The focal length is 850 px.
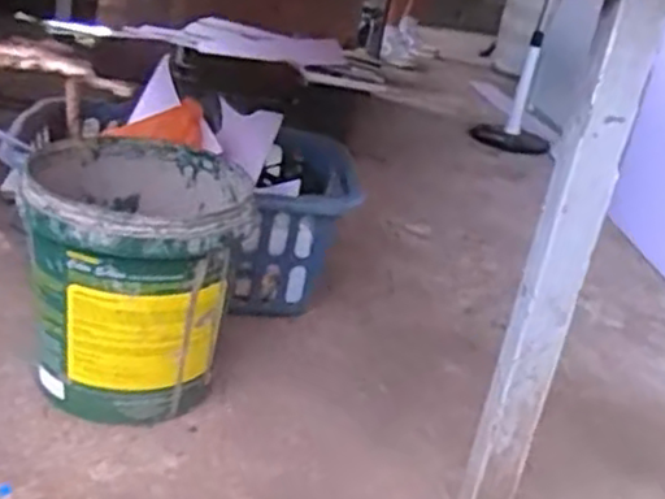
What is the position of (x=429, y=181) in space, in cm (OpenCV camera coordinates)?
(26.7, -18.8, 233.5)

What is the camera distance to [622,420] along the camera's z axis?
140.6cm

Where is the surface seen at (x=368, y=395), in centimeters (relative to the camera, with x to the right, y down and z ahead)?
(5.7, 23.1, 134.3)

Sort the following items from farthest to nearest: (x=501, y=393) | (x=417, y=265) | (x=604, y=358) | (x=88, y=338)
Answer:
(x=417, y=265) > (x=604, y=358) > (x=88, y=338) > (x=501, y=393)

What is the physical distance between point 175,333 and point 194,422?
0.14 m

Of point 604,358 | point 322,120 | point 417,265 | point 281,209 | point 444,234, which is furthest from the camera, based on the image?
point 322,120

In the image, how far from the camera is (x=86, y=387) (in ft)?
3.75

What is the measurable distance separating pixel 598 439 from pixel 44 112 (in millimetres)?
1146

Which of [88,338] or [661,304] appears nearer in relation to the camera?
[88,338]

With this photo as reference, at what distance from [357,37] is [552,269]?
2.05 meters

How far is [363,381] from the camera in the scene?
54.69 inches

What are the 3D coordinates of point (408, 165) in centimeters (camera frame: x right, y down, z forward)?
(21.4, -23.6, 238.9)

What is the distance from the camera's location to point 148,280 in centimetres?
107.0

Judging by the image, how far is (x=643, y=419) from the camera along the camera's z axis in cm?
142.5

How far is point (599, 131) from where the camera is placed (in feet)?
2.73

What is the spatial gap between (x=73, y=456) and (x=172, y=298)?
0.24 metres

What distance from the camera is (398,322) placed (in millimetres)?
1610

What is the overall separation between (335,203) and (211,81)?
1.05 m

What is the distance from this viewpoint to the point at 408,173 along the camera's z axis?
2335 millimetres

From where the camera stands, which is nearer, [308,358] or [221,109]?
[308,358]

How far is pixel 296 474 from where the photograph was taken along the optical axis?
1.13 meters

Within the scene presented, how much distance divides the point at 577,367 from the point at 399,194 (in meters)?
0.80

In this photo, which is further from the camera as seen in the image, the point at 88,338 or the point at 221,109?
the point at 221,109
